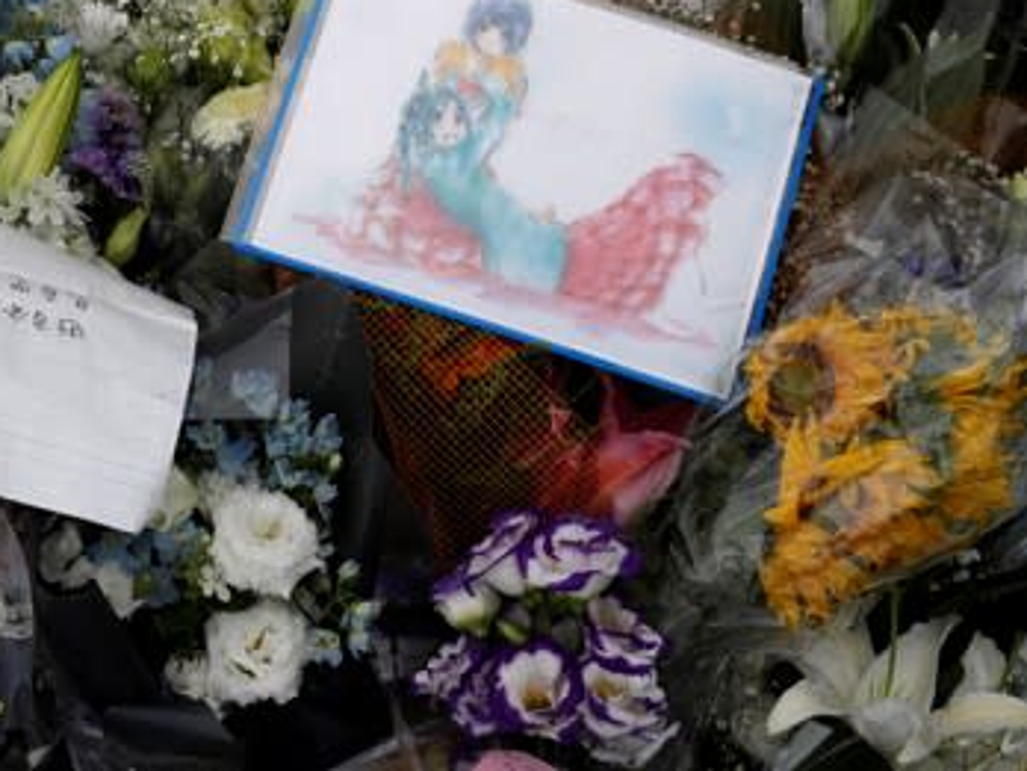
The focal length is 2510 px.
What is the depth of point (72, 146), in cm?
154.2
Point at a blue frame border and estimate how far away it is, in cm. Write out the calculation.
Location: (464, 317)
Endpoints: (264, 152), (771, 288)
Apparent size = sqrt((771 - 264)**2 + (288 - 152)**2) = 525 px
Actual size ~ 32.5 cm
Distance = focal length * actual size / apparent size = 2510 * 32.5 / 525 = 155.4 cm
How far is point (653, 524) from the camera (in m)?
1.500
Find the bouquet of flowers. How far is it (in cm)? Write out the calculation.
Location: (234, 559)
Endpoints: (193, 698), (272, 379)
Apparent size = sqrt((272 - 193)**2 + (698 - 379)**2) = 329 px
Actual size ~ 18.9 cm
Distance = focal length * actual size / apparent size = 2510 * 18.9 / 329 = 144.2 cm
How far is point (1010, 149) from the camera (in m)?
1.624
